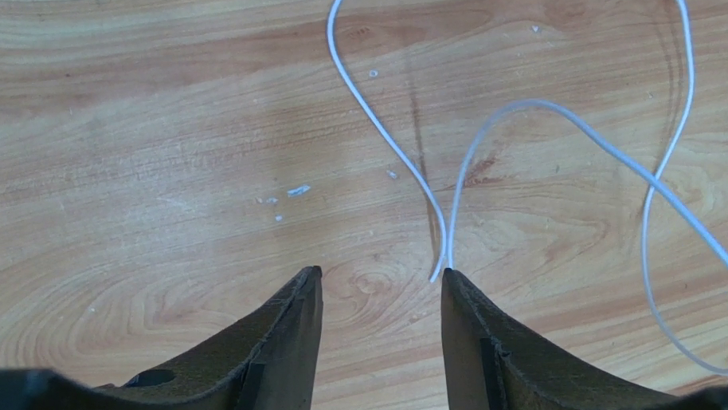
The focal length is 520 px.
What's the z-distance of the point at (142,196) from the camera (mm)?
196 millimeters
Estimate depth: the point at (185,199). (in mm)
199 millimeters
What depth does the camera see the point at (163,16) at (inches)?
7.3 inches
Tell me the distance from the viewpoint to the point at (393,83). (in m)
0.203 meters
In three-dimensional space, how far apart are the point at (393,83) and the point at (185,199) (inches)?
3.6 inches
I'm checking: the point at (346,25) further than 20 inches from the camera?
no
